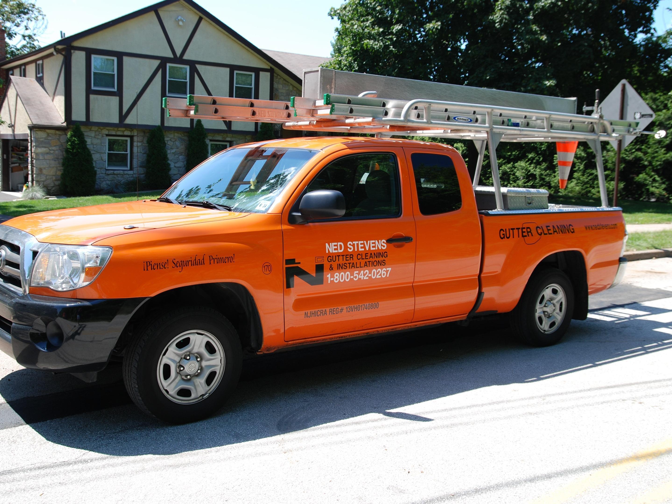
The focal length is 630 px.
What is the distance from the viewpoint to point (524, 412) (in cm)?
472

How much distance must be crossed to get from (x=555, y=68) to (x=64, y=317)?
19816 mm

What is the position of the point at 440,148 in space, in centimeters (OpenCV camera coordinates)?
(91, -91, 557)

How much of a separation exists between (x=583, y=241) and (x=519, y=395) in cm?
222

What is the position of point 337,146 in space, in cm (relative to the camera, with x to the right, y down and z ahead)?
(1, -82, 496)

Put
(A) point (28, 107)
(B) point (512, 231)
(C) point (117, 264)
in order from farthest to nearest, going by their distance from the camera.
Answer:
(A) point (28, 107), (B) point (512, 231), (C) point (117, 264)

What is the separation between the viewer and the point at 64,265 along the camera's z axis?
3.86m

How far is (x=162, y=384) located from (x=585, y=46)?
19496mm

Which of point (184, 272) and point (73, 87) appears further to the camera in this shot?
point (73, 87)

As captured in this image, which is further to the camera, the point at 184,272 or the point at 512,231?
the point at 512,231

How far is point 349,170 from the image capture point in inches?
197

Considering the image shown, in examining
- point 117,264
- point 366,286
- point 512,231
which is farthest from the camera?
point 512,231

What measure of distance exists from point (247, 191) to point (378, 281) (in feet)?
4.07

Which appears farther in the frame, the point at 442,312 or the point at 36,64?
the point at 36,64

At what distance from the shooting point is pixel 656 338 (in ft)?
22.7

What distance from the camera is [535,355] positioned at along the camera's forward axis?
622 cm

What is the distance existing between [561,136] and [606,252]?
133 cm

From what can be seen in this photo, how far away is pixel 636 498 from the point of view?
11.6 ft

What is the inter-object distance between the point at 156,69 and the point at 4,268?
864 inches

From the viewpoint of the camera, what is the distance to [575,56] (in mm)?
20536

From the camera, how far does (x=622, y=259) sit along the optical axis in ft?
23.4

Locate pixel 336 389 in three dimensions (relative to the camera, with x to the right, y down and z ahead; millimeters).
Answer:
(6, 1100, 5084)

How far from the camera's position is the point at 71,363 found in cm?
384
